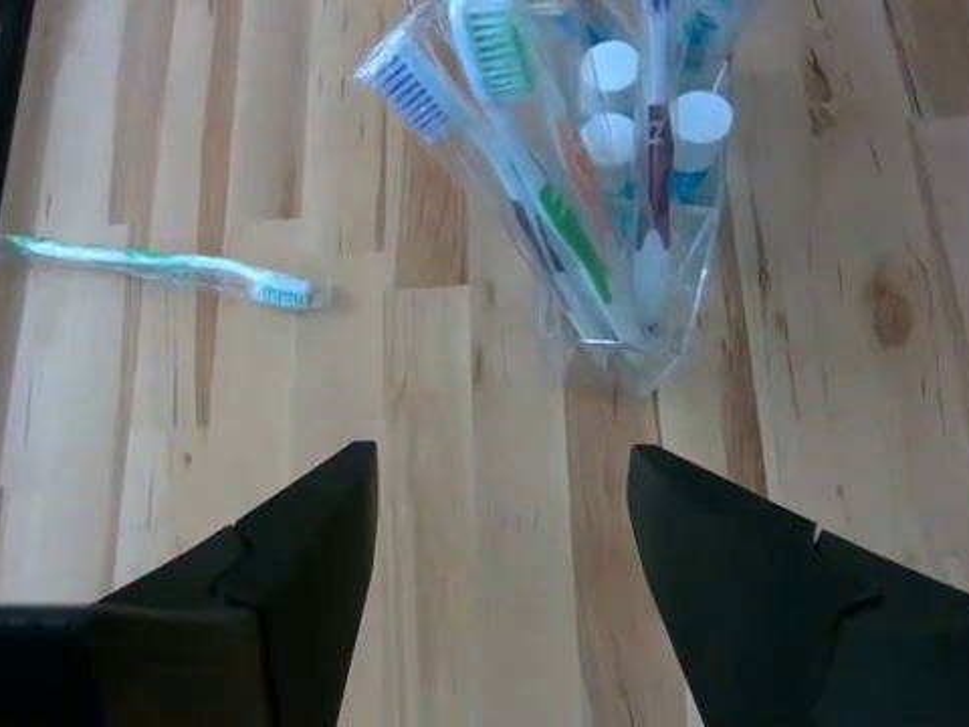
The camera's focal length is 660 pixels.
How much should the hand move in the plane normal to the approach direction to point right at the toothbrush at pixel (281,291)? left by 99 mm / down by 21 mm
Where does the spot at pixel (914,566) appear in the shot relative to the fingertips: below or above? below
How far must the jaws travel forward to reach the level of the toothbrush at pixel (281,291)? approx. 230 mm
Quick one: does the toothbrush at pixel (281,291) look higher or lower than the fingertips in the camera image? higher
